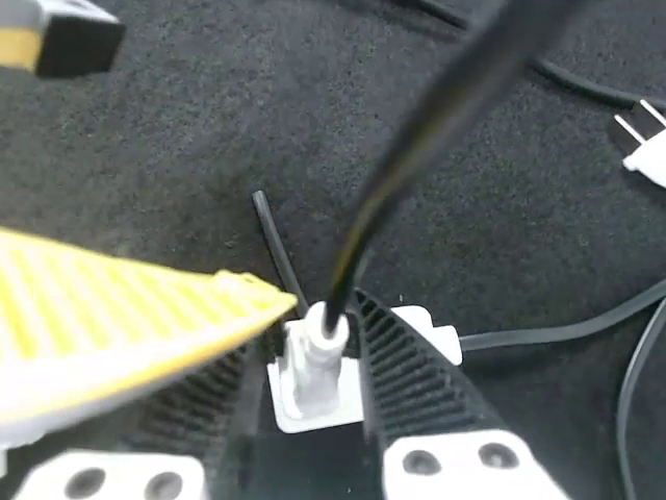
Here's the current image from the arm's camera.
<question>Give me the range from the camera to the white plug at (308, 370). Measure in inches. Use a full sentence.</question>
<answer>The distance from the camera to the white plug at (308, 370) is 4.6 in.</answer>
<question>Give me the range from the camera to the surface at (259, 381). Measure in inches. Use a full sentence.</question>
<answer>The distance from the camera to the surface at (259, 381) is 4.1 in.</answer>
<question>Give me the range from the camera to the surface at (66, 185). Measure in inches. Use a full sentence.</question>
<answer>The distance from the camera to the surface at (66, 185) is 6.5 in.</answer>
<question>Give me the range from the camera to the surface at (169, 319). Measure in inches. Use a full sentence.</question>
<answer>The distance from the camera to the surface at (169, 319) is 2.5 in.</answer>
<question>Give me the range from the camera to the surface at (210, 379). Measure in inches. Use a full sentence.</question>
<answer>The distance from the camera to the surface at (210, 379) is 3.7 in.</answer>
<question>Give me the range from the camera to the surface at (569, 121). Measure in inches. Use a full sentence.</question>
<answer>The distance from the camera to the surface at (569, 121) is 7.0 in.</answer>
